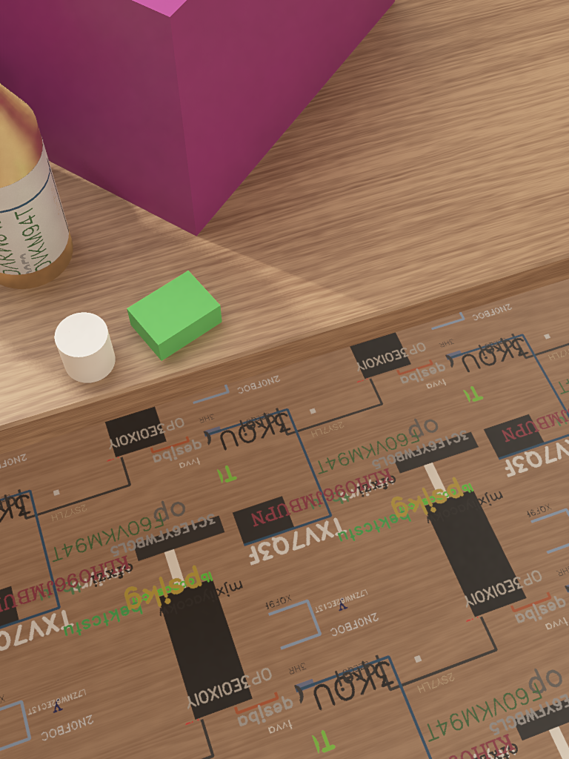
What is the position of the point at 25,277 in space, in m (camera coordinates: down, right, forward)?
(-0.061, -0.156, 0.598)

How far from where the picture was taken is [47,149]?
0.650 metres

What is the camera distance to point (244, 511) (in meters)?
1.374

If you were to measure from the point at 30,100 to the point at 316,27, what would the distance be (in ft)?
0.615

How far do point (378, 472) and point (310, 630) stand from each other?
0.246 m

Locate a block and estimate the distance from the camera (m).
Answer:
(175, 315), 0.577 m

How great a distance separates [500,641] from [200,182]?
0.888 m

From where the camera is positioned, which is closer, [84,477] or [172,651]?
[172,651]

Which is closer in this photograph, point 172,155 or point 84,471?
point 172,155

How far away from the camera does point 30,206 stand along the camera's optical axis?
552 mm

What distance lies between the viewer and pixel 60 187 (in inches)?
25.54

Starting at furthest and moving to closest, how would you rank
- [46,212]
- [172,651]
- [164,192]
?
[172,651] → [164,192] → [46,212]

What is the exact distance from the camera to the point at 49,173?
55.9 centimetres

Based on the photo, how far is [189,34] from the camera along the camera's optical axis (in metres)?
0.505

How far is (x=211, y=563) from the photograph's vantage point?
4.384 feet

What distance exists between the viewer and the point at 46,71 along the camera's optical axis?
0.579 m

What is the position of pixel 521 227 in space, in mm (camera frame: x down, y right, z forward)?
(-97, 151, 632)

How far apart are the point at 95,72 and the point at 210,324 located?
0.510 ft
